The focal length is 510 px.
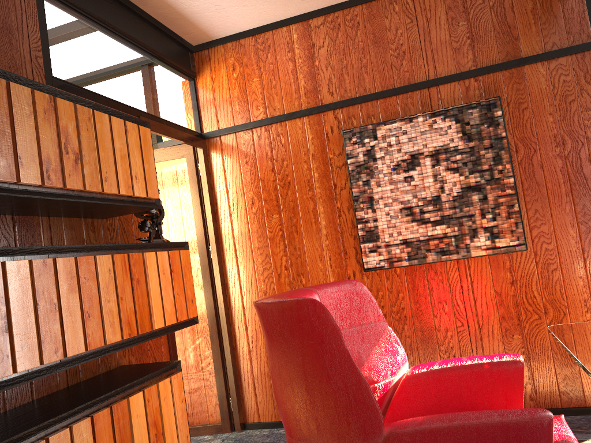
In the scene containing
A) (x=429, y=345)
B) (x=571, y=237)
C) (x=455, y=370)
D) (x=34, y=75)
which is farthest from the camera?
(x=429, y=345)

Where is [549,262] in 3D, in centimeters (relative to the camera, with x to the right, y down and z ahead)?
(140, 22, 281)

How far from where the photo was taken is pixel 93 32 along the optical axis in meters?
2.53

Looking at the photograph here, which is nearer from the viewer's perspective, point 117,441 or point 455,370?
point 455,370

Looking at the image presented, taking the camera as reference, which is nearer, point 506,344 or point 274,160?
point 506,344

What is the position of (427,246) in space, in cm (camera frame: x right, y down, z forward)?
(76, 14, 295)

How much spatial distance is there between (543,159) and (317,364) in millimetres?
2179

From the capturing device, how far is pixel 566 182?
2792mm

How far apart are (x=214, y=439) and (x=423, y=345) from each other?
1427 mm

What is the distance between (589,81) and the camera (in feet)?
9.09

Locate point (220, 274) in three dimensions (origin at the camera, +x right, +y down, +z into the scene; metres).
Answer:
(-0.49, 0.35, 3.35)

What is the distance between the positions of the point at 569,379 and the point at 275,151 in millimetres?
2147

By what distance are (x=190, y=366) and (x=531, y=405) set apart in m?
2.06

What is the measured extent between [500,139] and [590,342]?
1439 mm

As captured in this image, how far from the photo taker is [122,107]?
2638mm

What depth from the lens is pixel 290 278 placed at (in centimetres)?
326

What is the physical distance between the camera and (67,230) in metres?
2.11

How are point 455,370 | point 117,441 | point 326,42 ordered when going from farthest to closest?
point 326,42 → point 117,441 → point 455,370

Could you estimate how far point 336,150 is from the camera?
10.5ft

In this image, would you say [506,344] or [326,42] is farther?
[326,42]

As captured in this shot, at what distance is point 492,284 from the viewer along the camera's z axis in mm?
2893

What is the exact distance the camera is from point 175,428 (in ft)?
6.75

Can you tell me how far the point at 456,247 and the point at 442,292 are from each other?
280 millimetres
